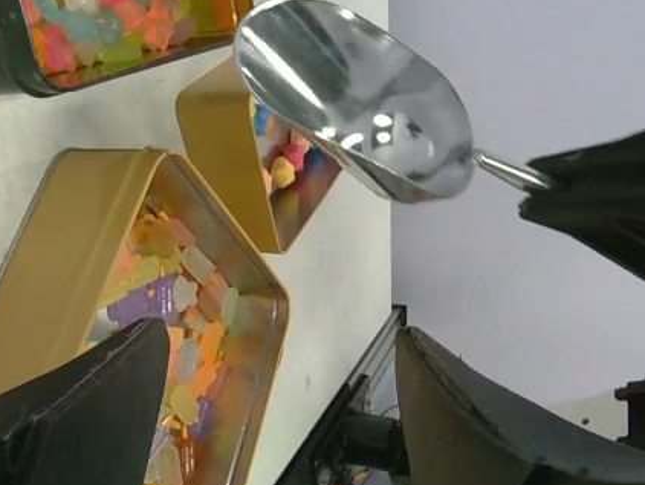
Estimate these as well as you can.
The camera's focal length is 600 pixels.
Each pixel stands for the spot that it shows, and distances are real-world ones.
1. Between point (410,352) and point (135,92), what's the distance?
25.7 centimeters
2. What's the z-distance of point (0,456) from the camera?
6.8 centimeters
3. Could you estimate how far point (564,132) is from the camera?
81.5 centimeters
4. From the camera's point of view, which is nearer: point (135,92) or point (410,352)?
Point (410,352)
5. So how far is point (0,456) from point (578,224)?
27.4 centimeters
